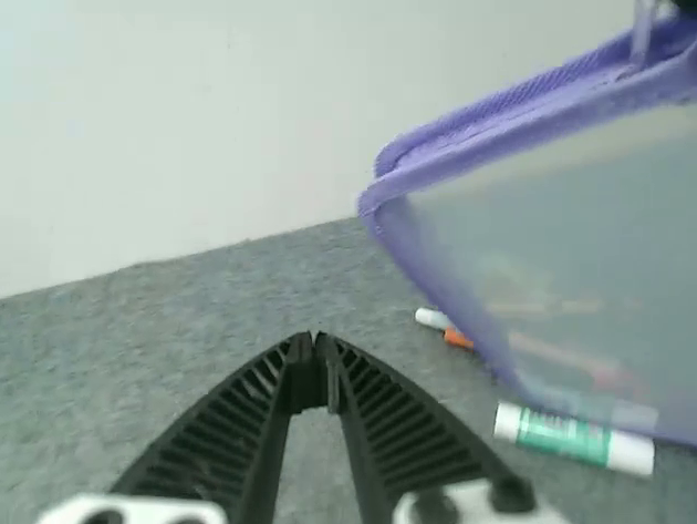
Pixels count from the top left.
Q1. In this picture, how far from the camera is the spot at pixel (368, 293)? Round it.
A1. 0.47 m

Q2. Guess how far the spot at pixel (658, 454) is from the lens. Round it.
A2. 0.30 m

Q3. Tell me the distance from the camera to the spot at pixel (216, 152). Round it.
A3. 0.54 m

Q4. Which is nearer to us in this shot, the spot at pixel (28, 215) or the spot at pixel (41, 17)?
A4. The spot at pixel (41, 17)

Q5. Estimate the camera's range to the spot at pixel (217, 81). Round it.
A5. 0.50 m

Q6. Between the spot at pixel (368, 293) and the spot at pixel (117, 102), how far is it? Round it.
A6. 0.31 m

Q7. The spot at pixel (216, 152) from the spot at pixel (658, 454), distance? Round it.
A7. 0.47 m

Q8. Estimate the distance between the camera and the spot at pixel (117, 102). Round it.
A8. 0.49 m

